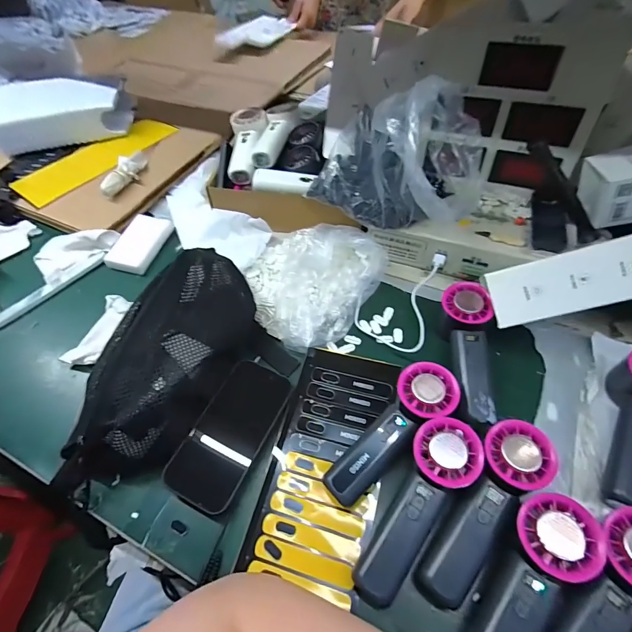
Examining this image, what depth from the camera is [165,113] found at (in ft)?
2.669

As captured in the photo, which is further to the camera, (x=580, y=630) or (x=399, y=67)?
(x=399, y=67)

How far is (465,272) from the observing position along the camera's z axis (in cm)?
48.3

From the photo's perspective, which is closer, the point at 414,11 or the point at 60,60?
the point at 414,11

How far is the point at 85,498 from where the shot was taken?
14.19 inches

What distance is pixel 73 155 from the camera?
2.330 feet

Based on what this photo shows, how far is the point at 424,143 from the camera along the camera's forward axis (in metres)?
0.504

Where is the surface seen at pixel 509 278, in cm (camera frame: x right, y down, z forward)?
(20.6, -4.0, 39.1)

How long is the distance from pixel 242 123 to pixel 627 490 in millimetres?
668

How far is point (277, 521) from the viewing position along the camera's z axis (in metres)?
0.346

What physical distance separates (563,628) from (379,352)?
27.5cm

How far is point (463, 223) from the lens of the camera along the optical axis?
0.486 meters

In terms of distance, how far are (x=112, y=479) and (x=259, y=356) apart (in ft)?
0.644

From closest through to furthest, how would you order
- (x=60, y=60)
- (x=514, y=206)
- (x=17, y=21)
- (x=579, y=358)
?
(x=579, y=358)
(x=514, y=206)
(x=60, y=60)
(x=17, y=21)

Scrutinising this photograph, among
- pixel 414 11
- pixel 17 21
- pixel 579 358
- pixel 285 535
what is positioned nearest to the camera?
pixel 285 535

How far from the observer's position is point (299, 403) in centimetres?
40.6

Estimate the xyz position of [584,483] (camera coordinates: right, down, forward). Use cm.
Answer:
(25.0, 15.6, 34.3)

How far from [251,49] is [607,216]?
3.145 feet

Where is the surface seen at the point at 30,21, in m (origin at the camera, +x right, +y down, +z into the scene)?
(-0.888, -0.916, 1.144)

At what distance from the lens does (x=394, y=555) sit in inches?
11.66

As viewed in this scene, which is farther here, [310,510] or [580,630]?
[310,510]

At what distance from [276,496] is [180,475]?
0.096 meters

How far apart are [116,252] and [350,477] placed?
46.6 centimetres
